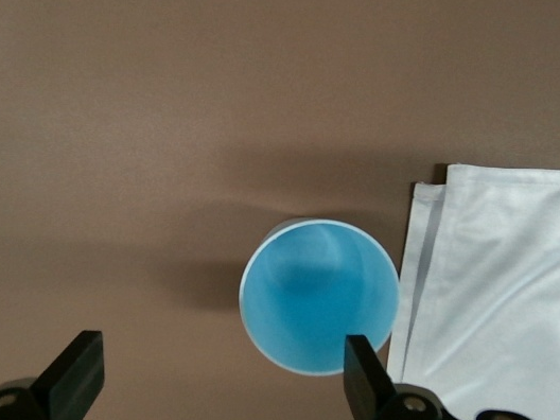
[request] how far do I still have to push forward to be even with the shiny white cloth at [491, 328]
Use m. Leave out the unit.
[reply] 0.111
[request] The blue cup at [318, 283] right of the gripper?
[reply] yes
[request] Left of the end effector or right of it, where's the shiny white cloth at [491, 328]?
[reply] right
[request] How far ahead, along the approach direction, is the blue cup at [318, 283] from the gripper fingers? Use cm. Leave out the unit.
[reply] 11.6
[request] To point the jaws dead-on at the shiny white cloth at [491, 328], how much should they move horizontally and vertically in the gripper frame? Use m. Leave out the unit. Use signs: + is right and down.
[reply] [0.175, 0.037]
